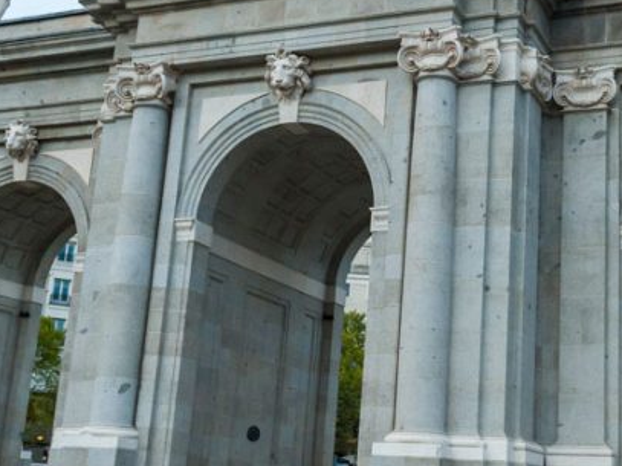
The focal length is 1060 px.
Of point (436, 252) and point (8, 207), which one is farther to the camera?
point (8, 207)

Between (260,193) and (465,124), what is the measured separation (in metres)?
5.88

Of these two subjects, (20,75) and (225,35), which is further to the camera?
(20,75)

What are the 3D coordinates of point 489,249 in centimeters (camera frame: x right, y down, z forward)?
(312, 29, 1826)

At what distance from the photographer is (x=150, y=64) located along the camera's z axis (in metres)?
22.0

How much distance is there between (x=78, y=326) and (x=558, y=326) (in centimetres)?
958

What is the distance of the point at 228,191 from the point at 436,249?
5792 millimetres

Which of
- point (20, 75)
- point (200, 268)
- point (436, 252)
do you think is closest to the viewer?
point (436, 252)

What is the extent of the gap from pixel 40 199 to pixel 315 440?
30.1 ft

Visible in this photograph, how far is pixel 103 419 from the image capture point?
2010cm

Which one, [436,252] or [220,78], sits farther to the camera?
[220,78]

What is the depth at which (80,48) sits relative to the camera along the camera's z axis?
25729mm

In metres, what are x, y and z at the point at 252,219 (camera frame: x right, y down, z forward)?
(-1.23, -0.30, 23.53)

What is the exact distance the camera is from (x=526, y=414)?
1820 centimetres

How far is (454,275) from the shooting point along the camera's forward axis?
18.3 m

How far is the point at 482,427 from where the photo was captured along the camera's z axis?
57.6 feet

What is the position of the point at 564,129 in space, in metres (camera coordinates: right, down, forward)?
(4.94, -2.03, 20.21)

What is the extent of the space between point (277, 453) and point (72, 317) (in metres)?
5.56

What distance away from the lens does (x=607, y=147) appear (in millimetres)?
19764

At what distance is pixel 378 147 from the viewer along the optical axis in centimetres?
1990

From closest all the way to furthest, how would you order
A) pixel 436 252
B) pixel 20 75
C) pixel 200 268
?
pixel 436 252 → pixel 200 268 → pixel 20 75

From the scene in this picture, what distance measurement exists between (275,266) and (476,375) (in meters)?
7.97

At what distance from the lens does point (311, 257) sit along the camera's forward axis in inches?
1029
